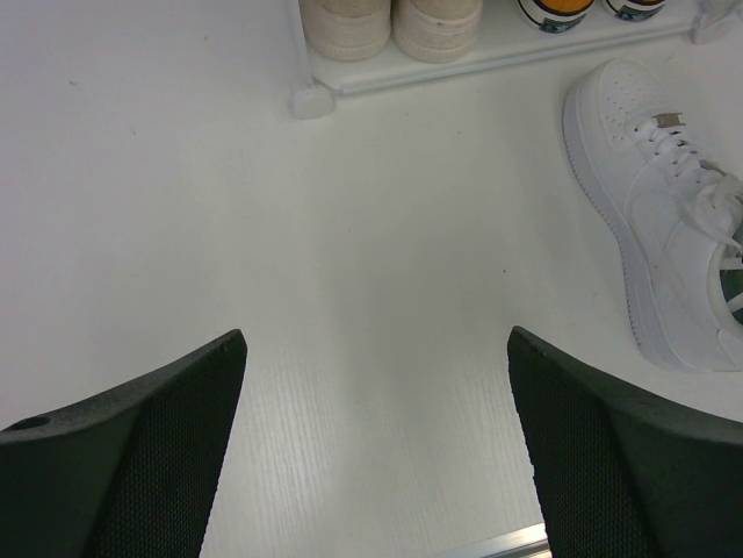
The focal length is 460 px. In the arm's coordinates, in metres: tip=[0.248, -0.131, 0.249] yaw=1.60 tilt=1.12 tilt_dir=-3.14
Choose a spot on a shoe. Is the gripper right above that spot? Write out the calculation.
Shoe: at (434, 29)
Going straight down, the gripper lands at: (363, 370)
Gap right in the picture: about 0.060 m
Gap up in the picture: about 0.285 m
Picture right, in the arm's axes = (cos(yaw), sin(yaw)) = (cos(1.60), sin(1.60)) = (-0.029, 1.000)
Picture up, in the arm's axes = (-sin(yaw), cos(yaw)) = (-1.000, -0.029)
Move = gap right * picture right + gap up * picture up = 0.060 * (-0.029, 1.000) + 0.285 * (-1.000, -0.029) = (-0.287, 0.052) m
New position = tip + move = (0.248, -0.131) + (-0.287, 0.052) = (-0.039, -0.079) m
Distance to move = sqrt((-0.287)^2 + 0.052^2) = 0.292 m
Lined up (within 0.02 m)? 0.292 >= 0.02, so no
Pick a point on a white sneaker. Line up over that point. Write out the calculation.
White sneaker: at (671, 208)
Going straight down, the gripper lands at: (363, 370)
Gap right in the picture: about 0.226 m
Gap up in the picture: about 0.112 m
Picture right, in the arm's axes = (cos(yaw), sin(yaw)) = (cos(1.60), sin(1.60)) = (-0.029, 1.000)
Picture up, in the arm's axes = (-sin(yaw), cos(yaw)) = (-1.000, -0.029)
Move = gap right * picture right + gap up * picture up = 0.226 * (-0.029, 1.000) + 0.112 * (-1.000, -0.029) = (-0.119, 0.223) m
New position = tip + move = (0.248, -0.131) + (-0.119, 0.223) = (0.129, 0.092) m
Distance to move = sqrt((-0.119)^2 + 0.223^2) = 0.253 m
Lined up before moving (within 0.02 m)? 0.253 >= 0.02, so no
